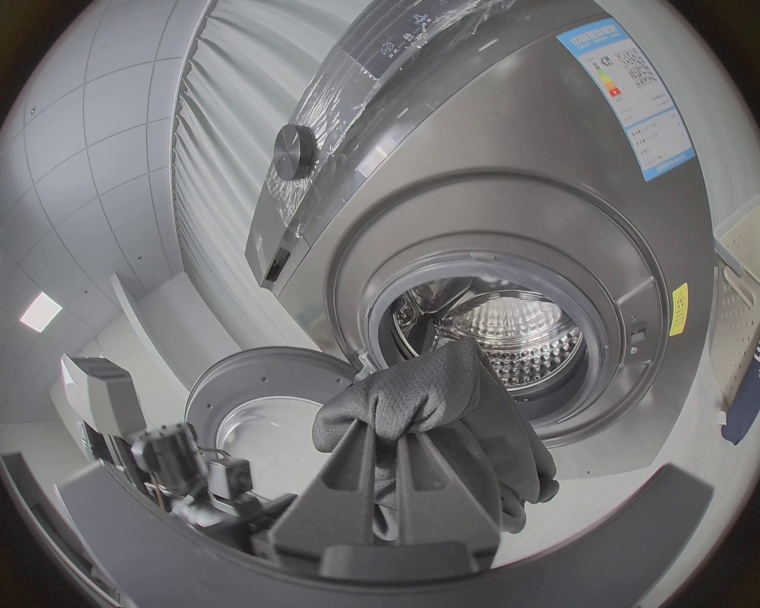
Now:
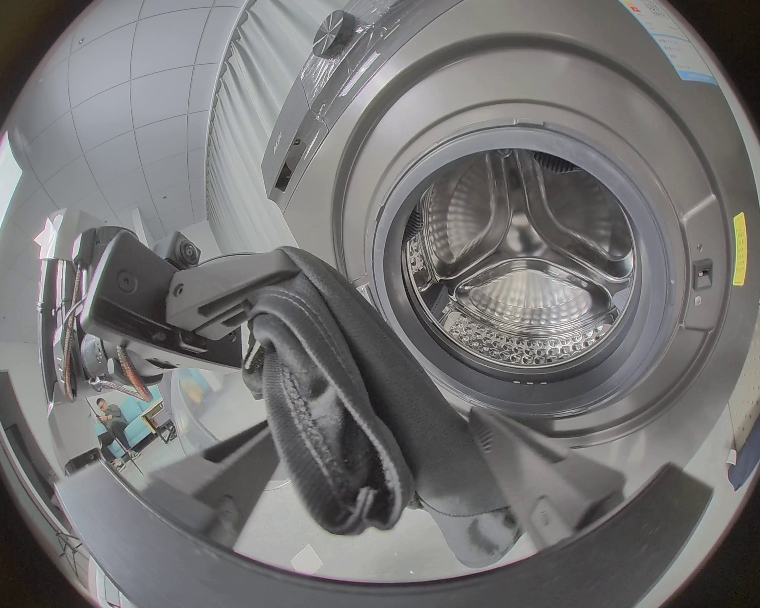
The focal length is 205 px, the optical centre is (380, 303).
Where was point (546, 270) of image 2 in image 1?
[517, 296]
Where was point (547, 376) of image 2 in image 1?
[526, 395]
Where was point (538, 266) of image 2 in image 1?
[509, 294]
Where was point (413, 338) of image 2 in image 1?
hidden
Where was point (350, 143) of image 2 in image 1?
[333, 260]
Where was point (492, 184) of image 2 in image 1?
hidden
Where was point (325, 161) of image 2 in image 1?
[312, 270]
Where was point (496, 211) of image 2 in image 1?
hidden
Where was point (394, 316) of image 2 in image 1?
hidden
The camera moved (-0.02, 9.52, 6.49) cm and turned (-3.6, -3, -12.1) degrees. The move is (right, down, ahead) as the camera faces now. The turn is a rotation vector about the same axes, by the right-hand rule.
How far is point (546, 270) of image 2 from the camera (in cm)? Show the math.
Same point in image 1: (517, 296)
Lens distortion: too large to triangulate
Depth ≈ 36.8 cm
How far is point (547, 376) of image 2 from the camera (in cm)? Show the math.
Same point in image 1: (526, 395)
Lens distortion: too large to triangulate
Depth ≈ 23.6 cm
